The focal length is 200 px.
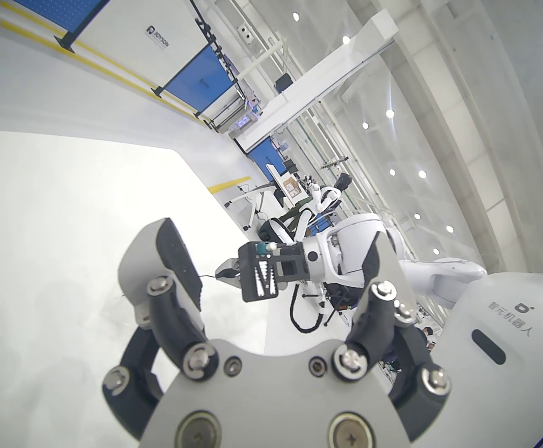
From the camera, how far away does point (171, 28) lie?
2168 mm

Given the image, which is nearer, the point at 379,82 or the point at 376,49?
the point at 376,49

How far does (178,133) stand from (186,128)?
51.8 cm

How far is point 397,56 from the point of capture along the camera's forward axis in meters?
3.476

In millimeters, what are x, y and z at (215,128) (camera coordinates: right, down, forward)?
(-1454, -2327, 4868)

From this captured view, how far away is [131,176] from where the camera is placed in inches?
17.37

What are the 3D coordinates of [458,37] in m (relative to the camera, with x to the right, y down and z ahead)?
(2.630, -2.694, 2.519)

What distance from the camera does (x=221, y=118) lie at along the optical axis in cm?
484.4

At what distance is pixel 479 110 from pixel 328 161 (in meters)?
3.391

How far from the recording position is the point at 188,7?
2.068 meters

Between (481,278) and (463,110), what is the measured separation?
14.858ft

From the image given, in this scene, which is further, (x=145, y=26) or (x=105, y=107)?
(x=145, y=26)

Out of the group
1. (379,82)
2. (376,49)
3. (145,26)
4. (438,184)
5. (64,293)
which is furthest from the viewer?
(438,184)

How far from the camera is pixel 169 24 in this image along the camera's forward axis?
6.957 feet

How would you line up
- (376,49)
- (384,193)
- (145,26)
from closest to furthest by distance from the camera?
(145,26) → (376,49) → (384,193)

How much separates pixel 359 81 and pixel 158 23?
4.167 meters

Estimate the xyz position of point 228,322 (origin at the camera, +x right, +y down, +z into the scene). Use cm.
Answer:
(-10.3, 21.4, 43.6)

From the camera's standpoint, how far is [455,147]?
3566 millimetres

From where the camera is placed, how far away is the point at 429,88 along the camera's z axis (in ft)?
10.429

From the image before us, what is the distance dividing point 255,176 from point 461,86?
14.330 ft

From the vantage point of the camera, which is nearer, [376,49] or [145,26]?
[145,26]

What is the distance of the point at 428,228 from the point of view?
5.465m

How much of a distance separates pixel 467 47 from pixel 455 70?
410 millimetres
